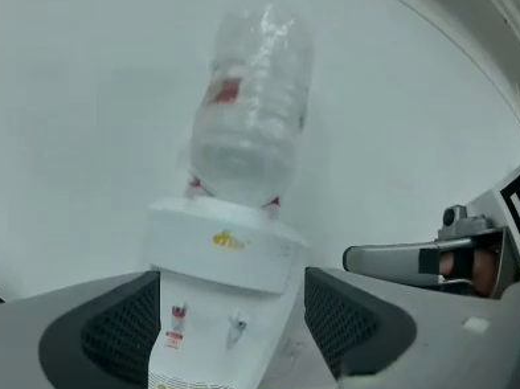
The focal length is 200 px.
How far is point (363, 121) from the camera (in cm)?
68.3
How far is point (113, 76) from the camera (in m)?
0.620
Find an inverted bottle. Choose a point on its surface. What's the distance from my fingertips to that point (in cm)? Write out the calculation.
Where the fingertips would meet: pixel (250, 260), depth ≈ 11.0 cm
Inverted bottle: pixel (250, 115), depth ≈ 37.3 cm
Forward = object depth - fingertip depth = 37.3 - 11.0 = 26.3 cm
Right of the fingertips ≈ 1.9 cm
Down from the fingertips ≈ -15.4 cm
Total distance = √(forward² + right² + down²) = √(26.3² + 1.9² + (-15.4)²) = 30.5 cm
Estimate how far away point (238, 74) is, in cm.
39.2
